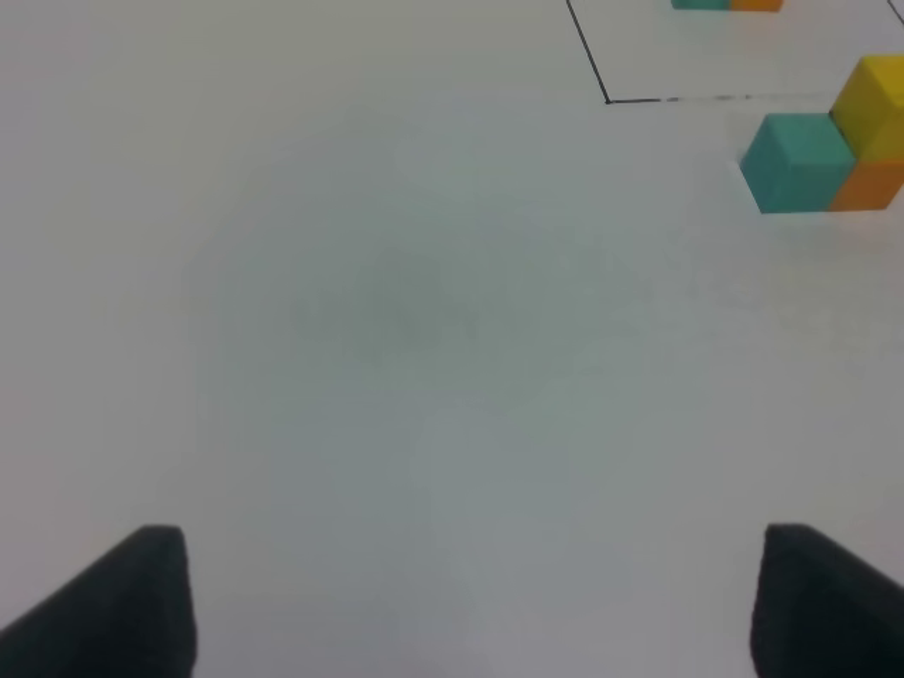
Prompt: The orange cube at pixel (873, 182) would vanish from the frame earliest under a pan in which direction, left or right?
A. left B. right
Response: A

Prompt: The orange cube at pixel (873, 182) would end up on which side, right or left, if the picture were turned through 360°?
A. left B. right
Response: B

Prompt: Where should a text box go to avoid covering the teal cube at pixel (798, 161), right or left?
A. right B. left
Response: B

